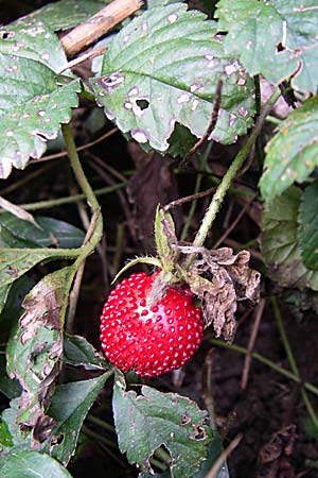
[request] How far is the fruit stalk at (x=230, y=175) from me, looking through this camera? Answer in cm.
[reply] 13.8 centimetres
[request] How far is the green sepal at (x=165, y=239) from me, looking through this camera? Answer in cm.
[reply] 13.0 centimetres
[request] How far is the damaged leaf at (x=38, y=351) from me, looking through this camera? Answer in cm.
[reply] 13.8 centimetres
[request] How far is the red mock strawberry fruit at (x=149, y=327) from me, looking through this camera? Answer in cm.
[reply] 13.3 centimetres
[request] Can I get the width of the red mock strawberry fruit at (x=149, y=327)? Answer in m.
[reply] 0.012 metres
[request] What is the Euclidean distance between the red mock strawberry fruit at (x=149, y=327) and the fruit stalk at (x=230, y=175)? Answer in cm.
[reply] 2.1 centimetres
